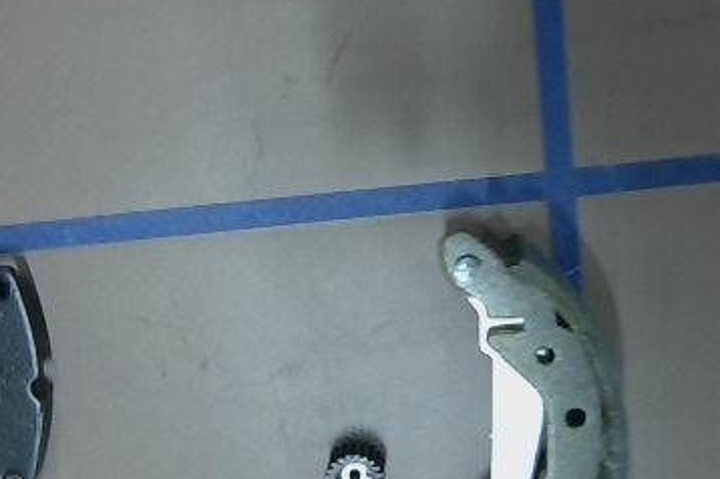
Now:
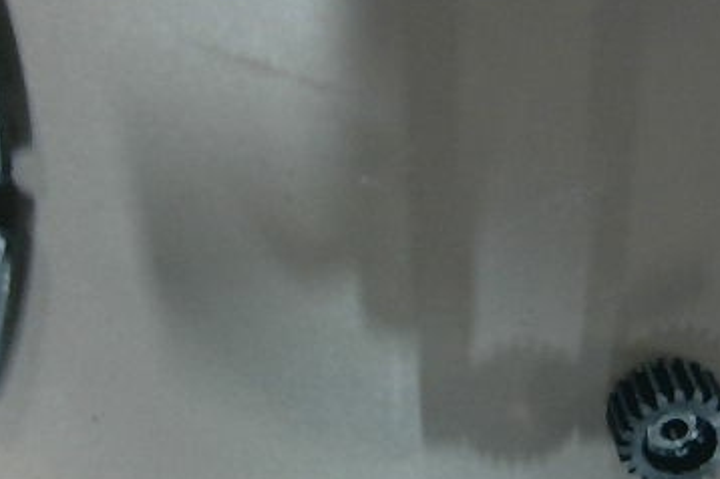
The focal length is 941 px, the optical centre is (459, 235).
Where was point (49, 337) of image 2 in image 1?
[62, 447]
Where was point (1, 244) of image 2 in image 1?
[38, 404]
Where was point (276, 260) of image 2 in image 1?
[163, 404]
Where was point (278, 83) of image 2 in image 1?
[156, 327]
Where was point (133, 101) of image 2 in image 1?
[95, 339]
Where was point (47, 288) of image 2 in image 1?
[60, 424]
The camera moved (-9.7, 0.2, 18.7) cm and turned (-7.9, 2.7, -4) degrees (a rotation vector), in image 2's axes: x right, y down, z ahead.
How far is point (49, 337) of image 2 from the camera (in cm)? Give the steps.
Same point in image 1: (62, 447)
Lens distortion: small
With the camera's turn undone = (62, 447) rotated by (7.9, -2.7, 4) degrees = (8, 288)
Shift in y = 288 − 337 = -49 px
Pixels from centre = 288 − 235 = 53 px
Depth = (focal length × move down − pixels from centre × move ahead) / shift = (941 × 0.2 − 53 × 18.7) / (-49) = (188.2 − 991.1) / (-49) = -802.9 / (-49) = 16.4 cm
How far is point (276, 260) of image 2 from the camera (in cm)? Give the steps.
Same point in image 1: (163, 404)
Lens distortion: small
With the camera's turn undone = (163, 404) rotated by (7.9, -2.7, 4) degrees = (111, 252)
Shift in x = 111 − 276 = -165 px
Pixels from centre = 111 − 459 = -348 px
Depth = (focal length × move right − pixels from centre × move ahead) / shift = (941 × (-9.7) − (-348) × 18.7) / (-165) = (-9127.7 − (-6507.6)) / (-165) = -2620.1 / (-165) = 15.9 cm
